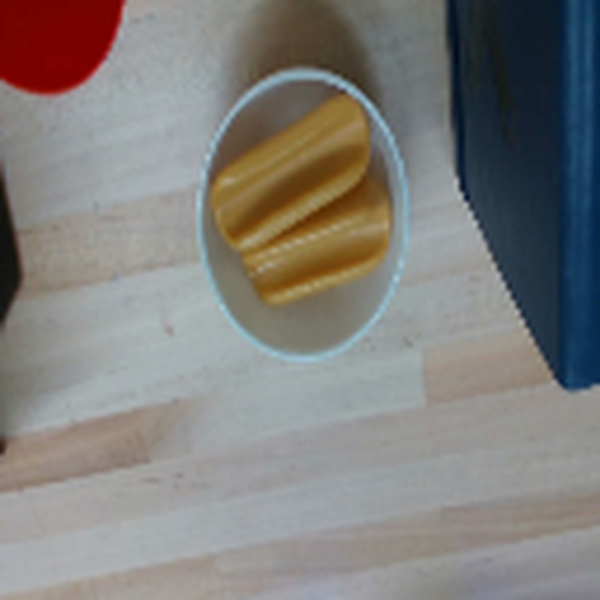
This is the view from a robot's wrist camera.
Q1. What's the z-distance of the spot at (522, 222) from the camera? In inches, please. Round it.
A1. 9 inches.

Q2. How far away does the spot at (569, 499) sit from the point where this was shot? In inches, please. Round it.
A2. 17 inches.

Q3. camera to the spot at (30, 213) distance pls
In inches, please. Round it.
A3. 13 inches.

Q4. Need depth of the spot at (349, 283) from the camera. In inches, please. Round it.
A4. 13 inches.

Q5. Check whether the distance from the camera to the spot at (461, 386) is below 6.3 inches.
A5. Nope.

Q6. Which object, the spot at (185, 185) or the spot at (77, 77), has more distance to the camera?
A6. The spot at (185, 185).

